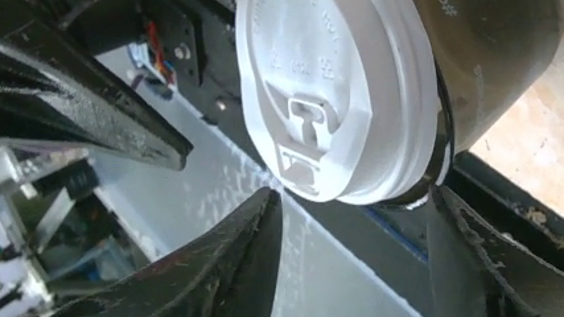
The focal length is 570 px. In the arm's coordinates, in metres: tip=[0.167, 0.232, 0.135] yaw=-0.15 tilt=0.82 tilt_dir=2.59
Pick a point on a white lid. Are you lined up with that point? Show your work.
White lid: at (338, 87)
Going straight down, the gripper lands at: (403, 163)
Gap right in the image ≈ -0.015 m
Gap up in the image ≈ 0.022 m
Image right, in the arm's axes = (cos(yaw), sin(yaw)) = (cos(-0.15), sin(-0.15)) = (0.989, -0.149)
Image up, in the arm's axes = (-sin(yaw), cos(yaw)) = (0.149, 0.989)
Move = gap right × image right + gap up × image up = -0.015 × (0.989, -0.149) + 0.022 × (0.149, 0.989) = (-0.012, 0.024) m
New position = tip + move = (0.167, 0.232) + (-0.012, 0.024) = (0.155, 0.256) m
Length of the move = √((-0.012)² + 0.024²) = 0.027 m
Lined up (within 0.02 m)? 0.027 ≥ 0.02, so no
